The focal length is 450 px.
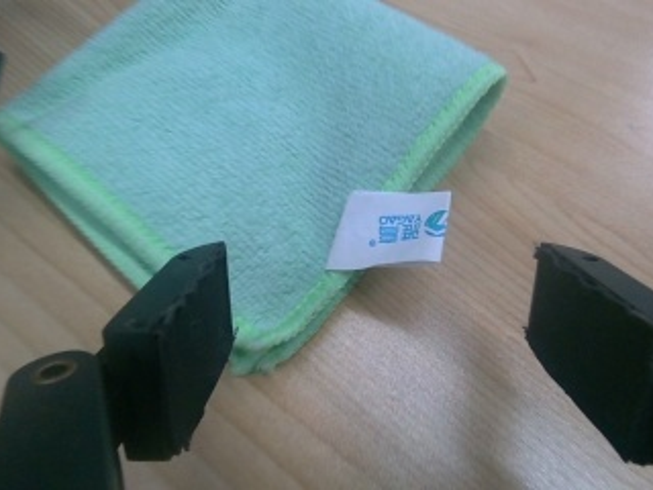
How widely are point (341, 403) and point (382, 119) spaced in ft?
0.27

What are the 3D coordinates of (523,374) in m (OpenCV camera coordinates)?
(0.052, 0.034, 0.115)

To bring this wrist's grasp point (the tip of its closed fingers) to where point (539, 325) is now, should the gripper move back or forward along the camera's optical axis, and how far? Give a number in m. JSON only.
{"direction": "back", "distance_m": 0.024}

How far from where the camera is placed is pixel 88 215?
0.435 ft

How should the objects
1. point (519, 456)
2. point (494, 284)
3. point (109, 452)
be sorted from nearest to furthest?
point (109, 452)
point (519, 456)
point (494, 284)

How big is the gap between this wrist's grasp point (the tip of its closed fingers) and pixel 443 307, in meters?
0.03

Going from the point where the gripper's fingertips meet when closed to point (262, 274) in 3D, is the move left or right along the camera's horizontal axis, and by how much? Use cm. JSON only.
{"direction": "left", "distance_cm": 2.8}

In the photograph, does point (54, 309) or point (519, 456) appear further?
point (54, 309)

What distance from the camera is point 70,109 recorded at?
0.13 m

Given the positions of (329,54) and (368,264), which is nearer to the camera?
(368,264)

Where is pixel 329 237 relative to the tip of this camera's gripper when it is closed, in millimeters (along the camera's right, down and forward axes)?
(-12, -8, -2)

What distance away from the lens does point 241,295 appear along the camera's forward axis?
10.7 cm

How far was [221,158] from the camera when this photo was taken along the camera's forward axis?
11.6 centimetres

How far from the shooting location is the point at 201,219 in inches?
4.18

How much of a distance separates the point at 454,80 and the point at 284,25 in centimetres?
6.2

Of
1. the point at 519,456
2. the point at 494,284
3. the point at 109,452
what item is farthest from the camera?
the point at 494,284

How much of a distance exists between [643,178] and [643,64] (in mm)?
61

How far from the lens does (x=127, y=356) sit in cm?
6.5

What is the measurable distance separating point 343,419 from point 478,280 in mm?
55

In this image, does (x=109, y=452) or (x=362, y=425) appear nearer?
(x=109, y=452)

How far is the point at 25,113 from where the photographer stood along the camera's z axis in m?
0.14

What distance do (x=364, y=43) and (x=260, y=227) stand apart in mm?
70

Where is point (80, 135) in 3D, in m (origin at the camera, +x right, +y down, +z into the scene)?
(-0.066, -0.030, 0.121)

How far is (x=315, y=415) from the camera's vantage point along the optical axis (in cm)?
11.3

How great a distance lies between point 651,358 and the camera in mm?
62

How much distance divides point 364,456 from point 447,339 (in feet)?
0.12

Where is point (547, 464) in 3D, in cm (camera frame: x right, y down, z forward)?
(5.4, 5.3, 10.5)
